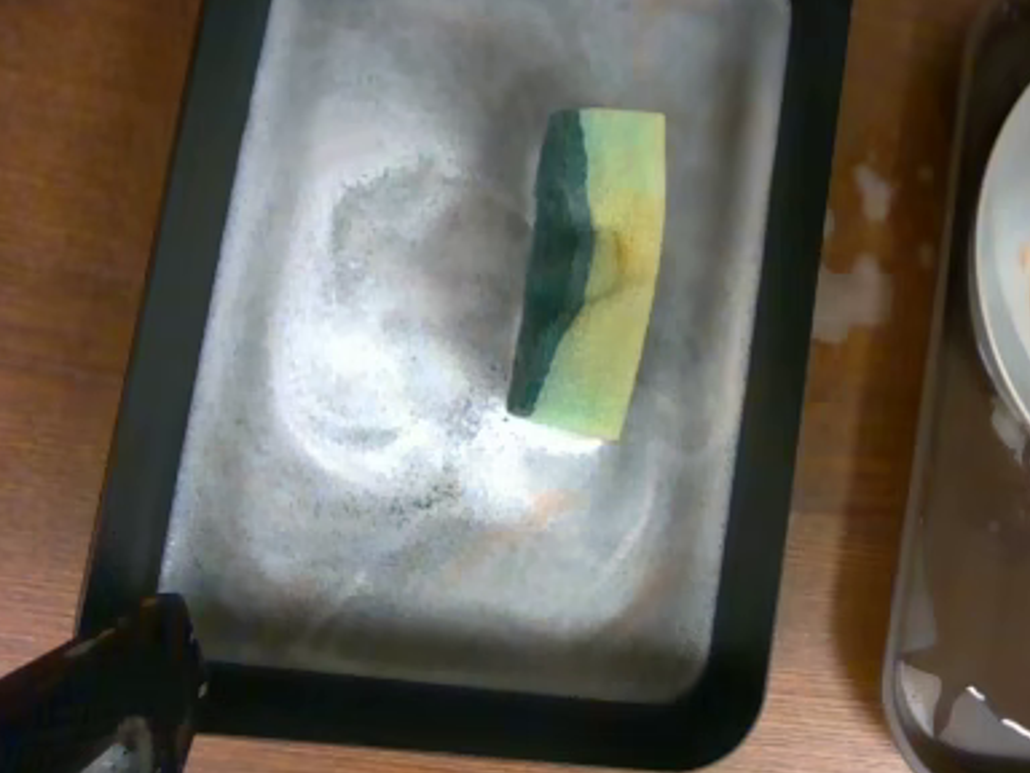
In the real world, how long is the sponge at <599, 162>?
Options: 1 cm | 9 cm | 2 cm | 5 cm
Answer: 9 cm
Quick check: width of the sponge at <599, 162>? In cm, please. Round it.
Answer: 4 cm
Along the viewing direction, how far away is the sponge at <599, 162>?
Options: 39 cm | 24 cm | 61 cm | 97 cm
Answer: 24 cm
